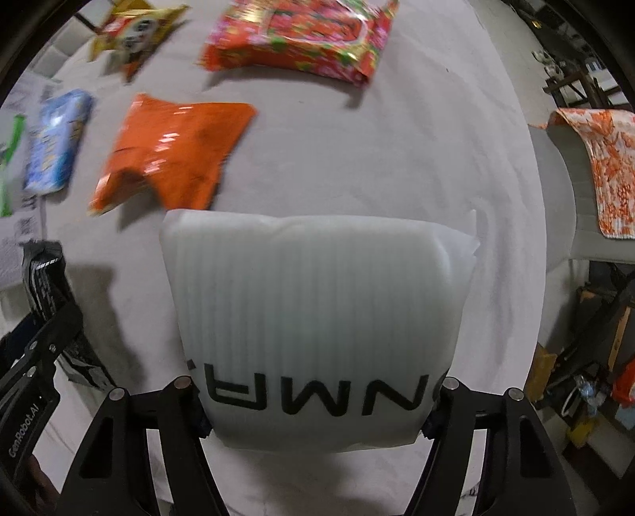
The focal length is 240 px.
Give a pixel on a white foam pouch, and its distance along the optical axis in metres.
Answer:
(318, 310), 0.055 metres

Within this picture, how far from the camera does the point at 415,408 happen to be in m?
0.061

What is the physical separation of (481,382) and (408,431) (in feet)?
0.335

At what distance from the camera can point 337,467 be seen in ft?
0.425

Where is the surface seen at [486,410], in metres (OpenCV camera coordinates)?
(0.056, 0.047, 0.056)

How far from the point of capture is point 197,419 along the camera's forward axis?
0.062m

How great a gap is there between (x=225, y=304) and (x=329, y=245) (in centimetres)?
2.8

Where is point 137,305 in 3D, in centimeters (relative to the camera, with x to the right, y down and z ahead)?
(-10.0, 2.0, 11.1)

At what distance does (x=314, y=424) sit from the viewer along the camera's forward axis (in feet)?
0.203

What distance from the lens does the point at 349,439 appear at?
0.065 metres

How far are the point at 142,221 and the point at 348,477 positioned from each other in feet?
0.709

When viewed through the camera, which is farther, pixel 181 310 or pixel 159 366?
pixel 159 366

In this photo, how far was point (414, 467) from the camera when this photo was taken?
132 mm

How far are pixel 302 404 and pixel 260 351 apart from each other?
0.020m

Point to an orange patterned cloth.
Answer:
(607, 167)

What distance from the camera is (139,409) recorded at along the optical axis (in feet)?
0.185

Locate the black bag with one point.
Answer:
(48, 286)

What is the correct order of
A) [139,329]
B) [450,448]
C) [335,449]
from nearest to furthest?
[450,448] < [335,449] < [139,329]

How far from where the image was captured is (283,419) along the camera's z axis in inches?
2.40

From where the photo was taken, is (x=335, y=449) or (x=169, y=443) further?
(x=335, y=449)
